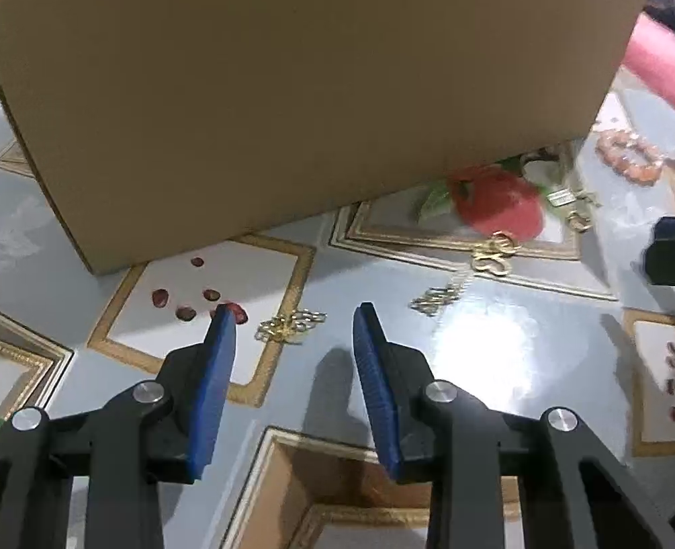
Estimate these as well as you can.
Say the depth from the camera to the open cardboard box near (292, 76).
approximately 0.110 metres
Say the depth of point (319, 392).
approximately 0.131 metres
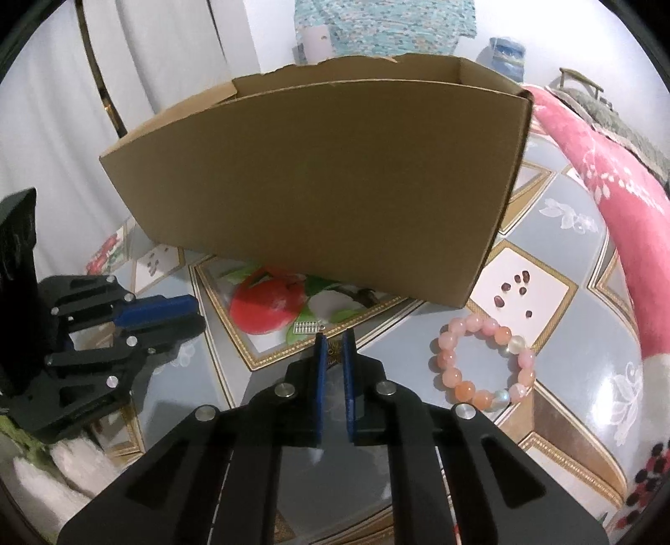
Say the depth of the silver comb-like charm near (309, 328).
approximately 0.142 metres
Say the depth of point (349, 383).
approximately 0.083 metres
